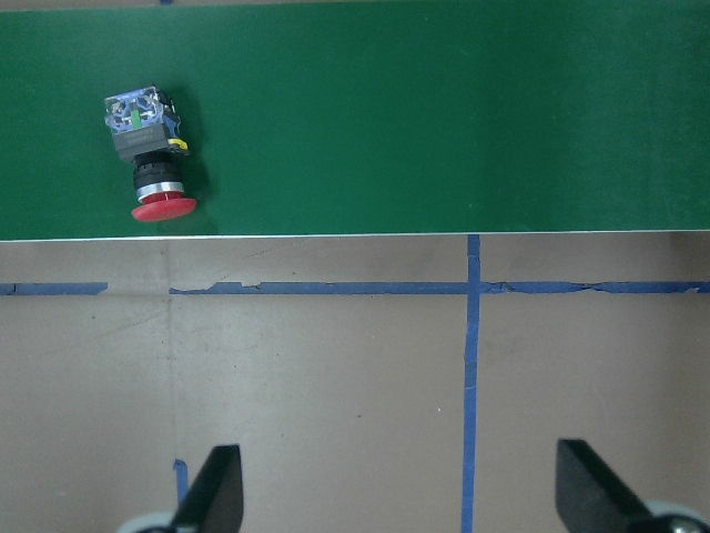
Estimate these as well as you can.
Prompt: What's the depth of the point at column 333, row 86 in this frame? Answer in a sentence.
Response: The camera is 338 millimeters from the point at column 333, row 86.

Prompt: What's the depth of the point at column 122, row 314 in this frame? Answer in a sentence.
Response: The camera is 431 millimeters from the point at column 122, row 314.

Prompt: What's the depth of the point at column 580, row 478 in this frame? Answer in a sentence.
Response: The camera is 129 millimeters from the point at column 580, row 478.

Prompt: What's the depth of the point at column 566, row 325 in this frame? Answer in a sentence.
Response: The camera is 426 millimeters from the point at column 566, row 325.

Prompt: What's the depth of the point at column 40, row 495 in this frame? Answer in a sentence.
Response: The camera is 451 millimeters from the point at column 40, row 495.

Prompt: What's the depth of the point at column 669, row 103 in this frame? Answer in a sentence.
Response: The camera is 335 millimeters from the point at column 669, row 103.

